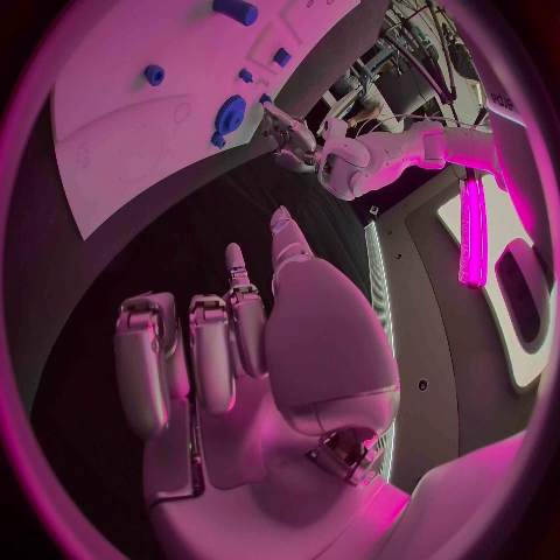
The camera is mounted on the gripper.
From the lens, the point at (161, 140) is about 0.130 m away.
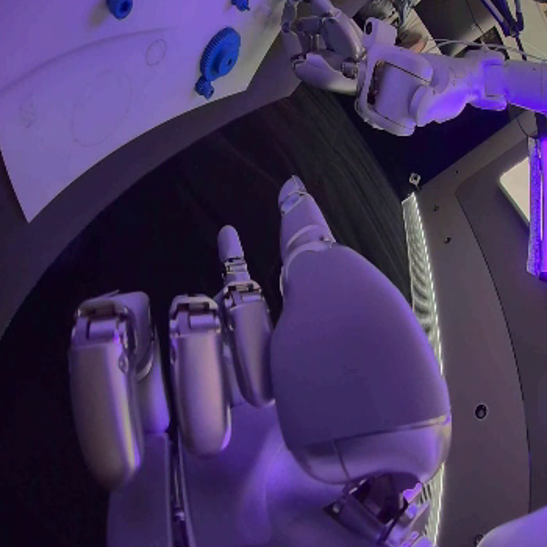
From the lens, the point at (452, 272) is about 1.324 m away.
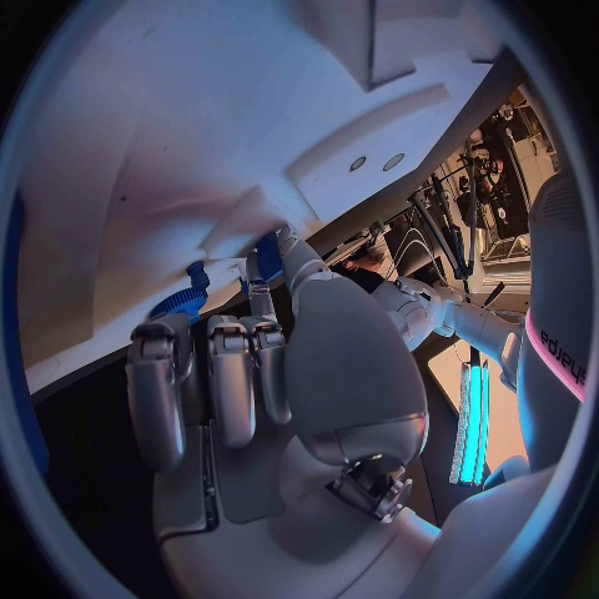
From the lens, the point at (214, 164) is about 0.052 m away.
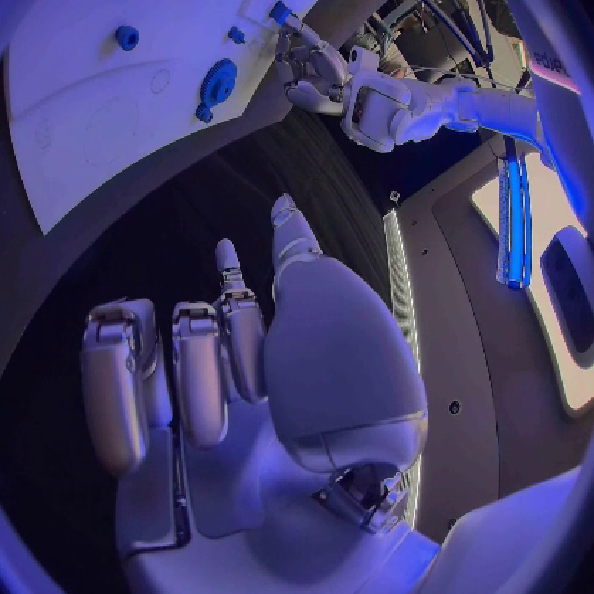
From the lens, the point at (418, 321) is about 1.439 m away.
